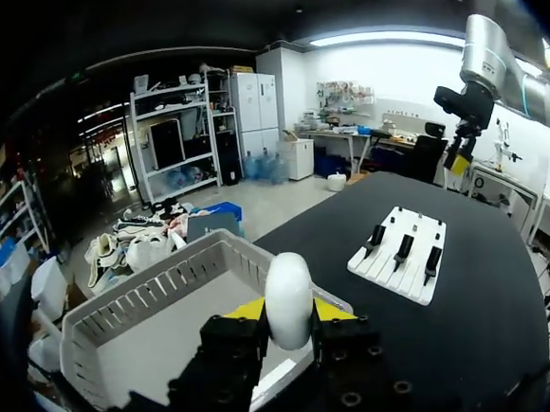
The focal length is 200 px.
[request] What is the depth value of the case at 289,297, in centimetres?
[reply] About 8.2 cm.
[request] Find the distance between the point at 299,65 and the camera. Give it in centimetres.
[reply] 336.9 cm or so.
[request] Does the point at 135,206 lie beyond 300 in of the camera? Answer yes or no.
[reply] No.
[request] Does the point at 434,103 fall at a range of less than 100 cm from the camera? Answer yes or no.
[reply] No.
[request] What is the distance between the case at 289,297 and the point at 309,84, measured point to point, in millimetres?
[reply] Straight line: 4316 mm.
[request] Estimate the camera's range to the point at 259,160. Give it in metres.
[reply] Close to 3.159 m.
